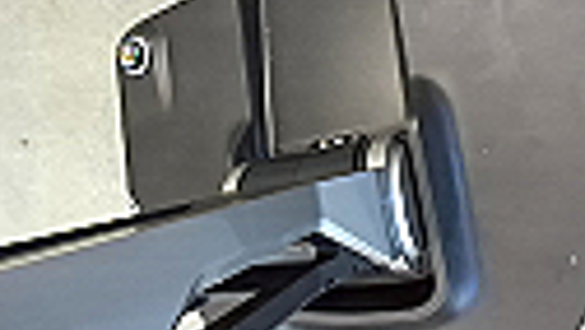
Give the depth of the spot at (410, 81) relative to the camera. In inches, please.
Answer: roughly 15.6 in
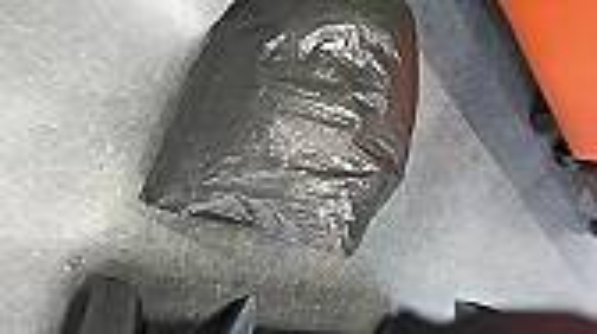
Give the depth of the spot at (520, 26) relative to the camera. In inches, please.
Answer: roughly 23.4 in
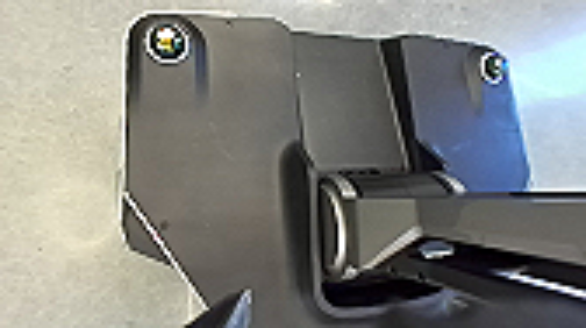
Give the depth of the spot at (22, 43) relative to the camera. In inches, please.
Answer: roughly 25.1 in
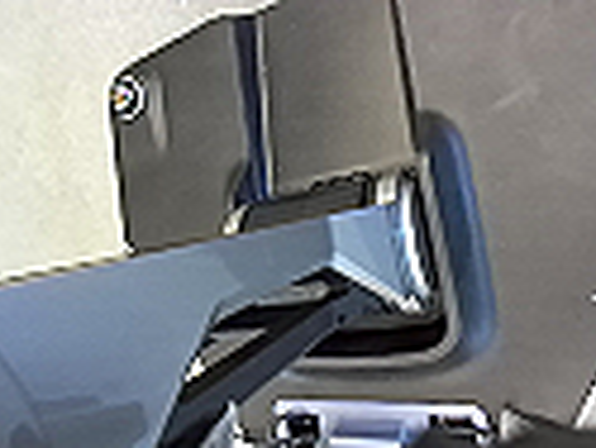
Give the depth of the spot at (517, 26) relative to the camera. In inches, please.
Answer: roughly 14.1 in
